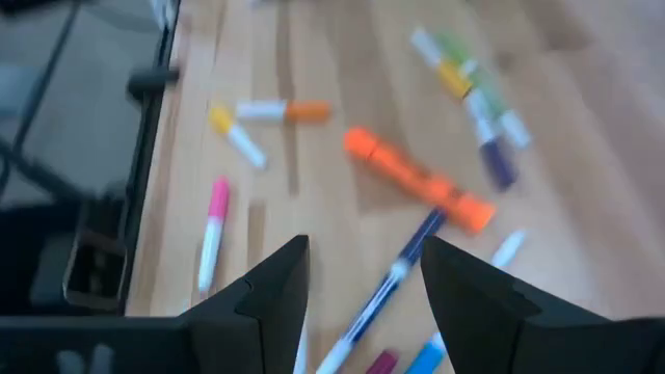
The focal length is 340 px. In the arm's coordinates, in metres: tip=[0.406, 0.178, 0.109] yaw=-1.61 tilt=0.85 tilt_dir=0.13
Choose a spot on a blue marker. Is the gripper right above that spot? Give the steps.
Blue marker: pixel (389, 285)
Going straight down, the gripper lands at: (385, 301)
Error right in the picture: about 0.004 m
Error up in the picture: about 0.009 m
Picture right, in the arm's axes = (cos(yaw), sin(yaw)) = (cos(-1.61), sin(-1.61)) = (-0.039, -0.999)
Picture up, in the arm's axes = (-sin(yaw), cos(yaw)) = (0.999, -0.039)
Move = error right * picture right + error up * picture up = 0.004 * (-0.039, -0.999) + 0.009 * (0.999, -0.039) = (0.009, -0.004) m
Target = tip + move = (0.406, 0.178) + (0.009, -0.004) = (0.415, 0.174) m
Distance to move = sqrt(0.009^2 + (-0.004)^2) = 0.010 m
Lined up (within 0.02 m)? 0.010 < 0.02, so yes
